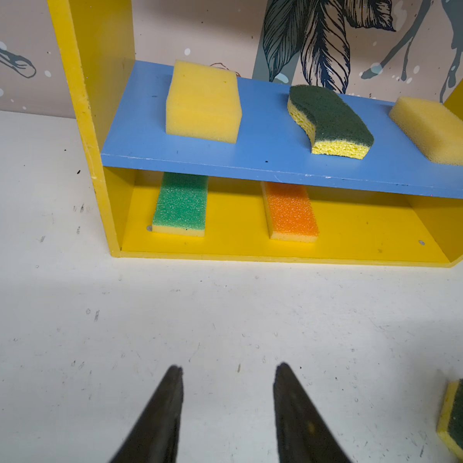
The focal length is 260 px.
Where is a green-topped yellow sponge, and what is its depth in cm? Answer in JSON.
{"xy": [338, 132], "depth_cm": 26.4}
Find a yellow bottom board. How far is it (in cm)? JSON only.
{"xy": [371, 228], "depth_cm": 42.2}
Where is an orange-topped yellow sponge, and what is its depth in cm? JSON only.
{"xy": [289, 213], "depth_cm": 38.2}
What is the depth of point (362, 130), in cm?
27.8
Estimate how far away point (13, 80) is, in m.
0.47
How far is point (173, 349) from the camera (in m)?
0.27
